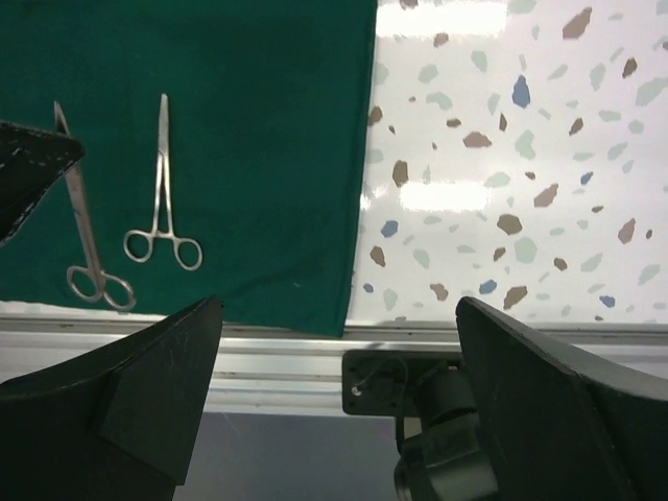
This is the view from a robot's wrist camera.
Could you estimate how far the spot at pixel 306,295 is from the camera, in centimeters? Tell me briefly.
Estimated at 36.1 cm.
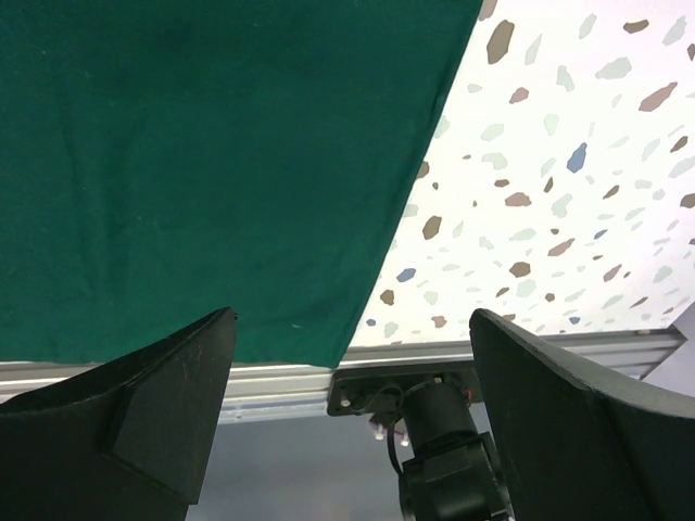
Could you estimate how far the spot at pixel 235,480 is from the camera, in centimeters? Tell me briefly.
Estimated at 50.9 cm.
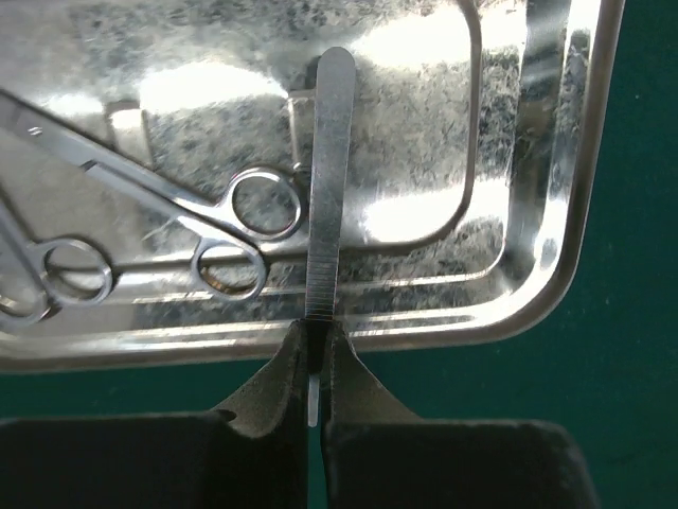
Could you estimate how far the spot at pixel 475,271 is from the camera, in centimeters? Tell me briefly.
Estimated at 16.0 cm.
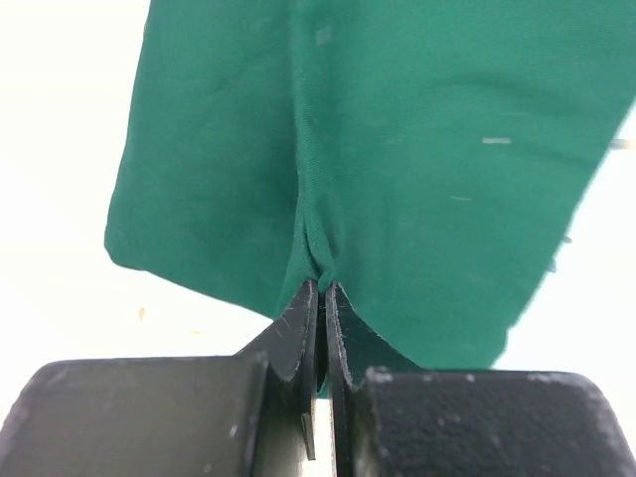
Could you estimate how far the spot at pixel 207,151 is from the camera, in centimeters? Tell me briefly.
Estimated at 20.4 cm.
